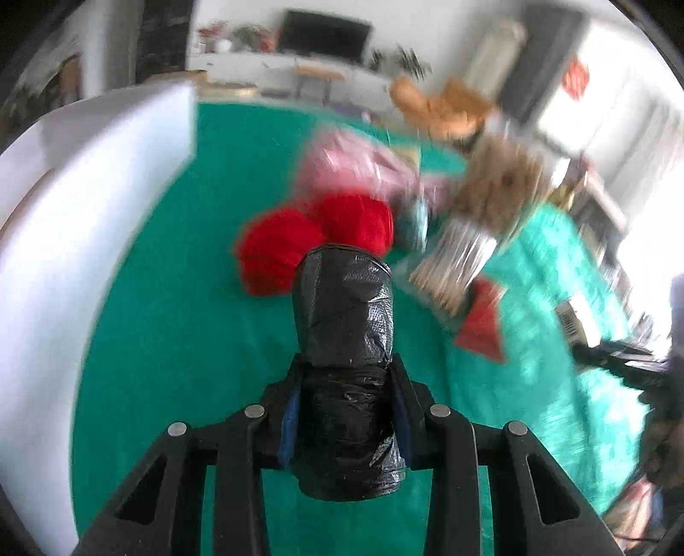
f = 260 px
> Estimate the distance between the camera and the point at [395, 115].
about 206.1 cm
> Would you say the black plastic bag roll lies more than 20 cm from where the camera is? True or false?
false
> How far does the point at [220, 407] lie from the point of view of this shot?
about 13.0 cm
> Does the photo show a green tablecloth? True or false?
true
